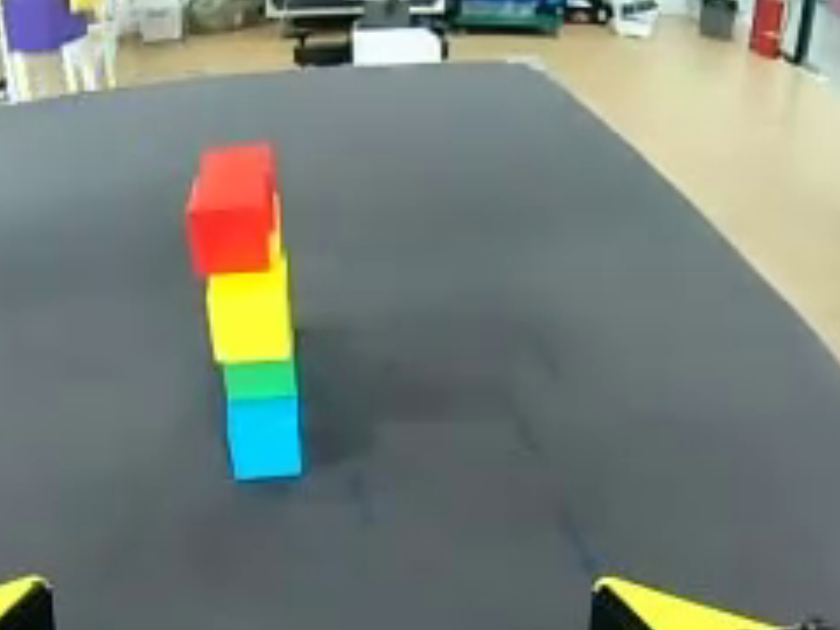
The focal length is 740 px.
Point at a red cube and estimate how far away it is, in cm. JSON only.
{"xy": [236, 190], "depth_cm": 28.4}
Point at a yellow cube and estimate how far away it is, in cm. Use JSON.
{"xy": [250, 323], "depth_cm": 28.5}
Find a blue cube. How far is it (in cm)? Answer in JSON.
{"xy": [267, 425], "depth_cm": 30.9}
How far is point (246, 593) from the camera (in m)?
0.273
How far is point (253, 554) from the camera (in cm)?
28.8
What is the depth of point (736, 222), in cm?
215.5
